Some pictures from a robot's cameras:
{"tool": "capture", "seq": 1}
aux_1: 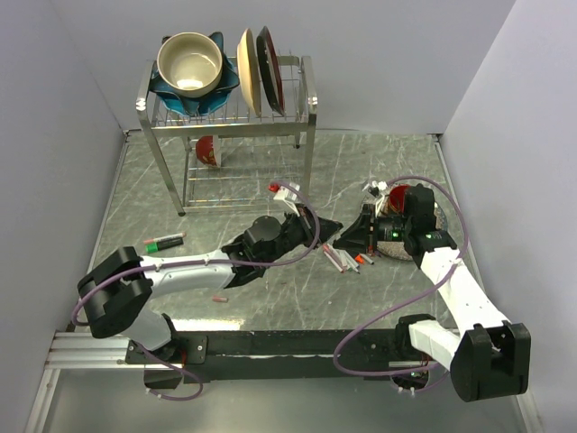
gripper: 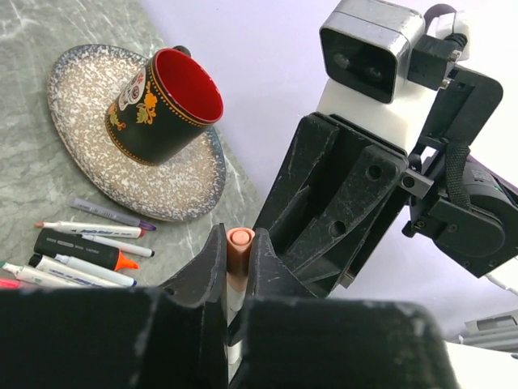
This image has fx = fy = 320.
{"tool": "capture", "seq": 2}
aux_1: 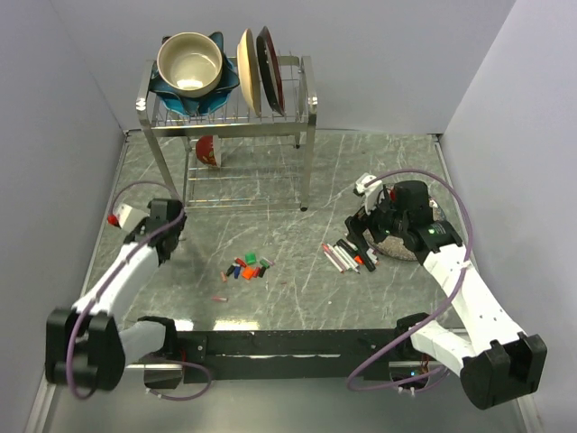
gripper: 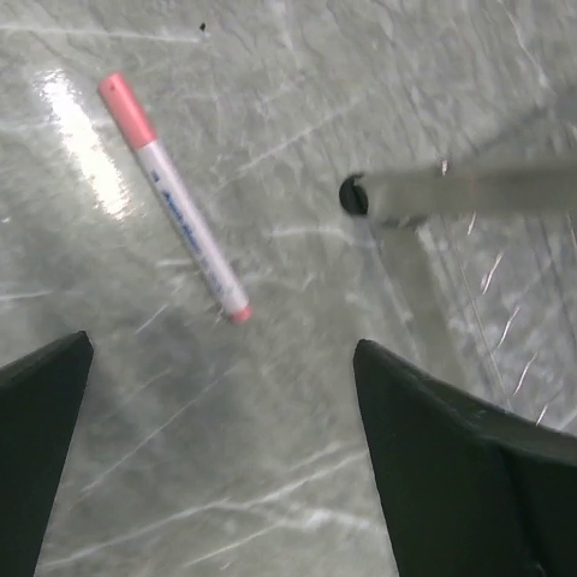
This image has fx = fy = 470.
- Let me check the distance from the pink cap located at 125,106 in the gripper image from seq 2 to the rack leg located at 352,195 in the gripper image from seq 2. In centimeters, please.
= 12.0
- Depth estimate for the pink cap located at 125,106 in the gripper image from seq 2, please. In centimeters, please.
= 19.8
